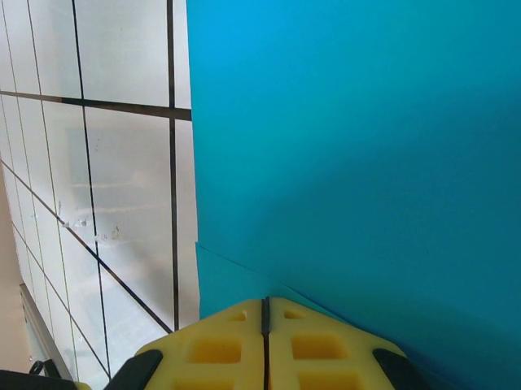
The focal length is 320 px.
State whether the tile at [122, 32] appears left or right of the gripper.

left

Please tell me how far I should go up or down in the end effector's frame to center on the tile at [122, 32]. (in mm)

up by 75 mm

what depth is the tile at [122, 32] at
(in mm)

roughly 135 mm

